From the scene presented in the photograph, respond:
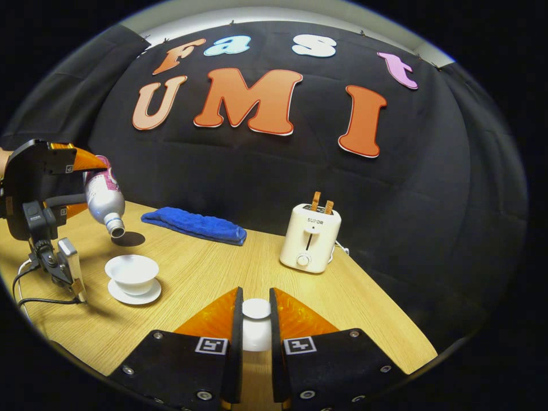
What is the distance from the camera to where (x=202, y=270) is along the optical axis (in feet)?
1.167

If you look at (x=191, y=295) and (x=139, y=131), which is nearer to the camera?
(x=191, y=295)

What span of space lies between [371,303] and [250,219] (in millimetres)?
504

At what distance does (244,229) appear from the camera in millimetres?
672

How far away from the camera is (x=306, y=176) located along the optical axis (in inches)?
23.59

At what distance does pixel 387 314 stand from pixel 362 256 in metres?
0.395

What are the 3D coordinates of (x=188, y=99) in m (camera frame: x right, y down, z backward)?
(-0.329, -0.491, -0.559)

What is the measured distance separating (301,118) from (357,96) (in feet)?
0.802

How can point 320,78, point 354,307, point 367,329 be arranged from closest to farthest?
point 367,329 < point 354,307 < point 320,78

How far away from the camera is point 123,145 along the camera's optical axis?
2.010 feet

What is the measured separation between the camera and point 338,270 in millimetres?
459

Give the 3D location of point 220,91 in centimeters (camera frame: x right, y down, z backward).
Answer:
(-18.6, -49.7, -54.5)

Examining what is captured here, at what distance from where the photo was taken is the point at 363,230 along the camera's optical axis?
24.27 inches

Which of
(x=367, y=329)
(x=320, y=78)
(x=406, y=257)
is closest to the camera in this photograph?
(x=367, y=329)

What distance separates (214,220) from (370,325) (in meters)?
0.603

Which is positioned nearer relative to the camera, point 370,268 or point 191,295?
point 191,295

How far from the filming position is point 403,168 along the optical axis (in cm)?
52.8

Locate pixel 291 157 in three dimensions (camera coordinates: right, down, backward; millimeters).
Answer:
(62, -181, -586)

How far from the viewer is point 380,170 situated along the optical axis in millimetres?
549

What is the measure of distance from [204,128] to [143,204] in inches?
18.39

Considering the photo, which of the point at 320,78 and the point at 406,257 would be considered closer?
the point at 320,78

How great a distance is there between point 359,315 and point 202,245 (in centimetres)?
44.6

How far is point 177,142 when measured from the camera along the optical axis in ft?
1.974
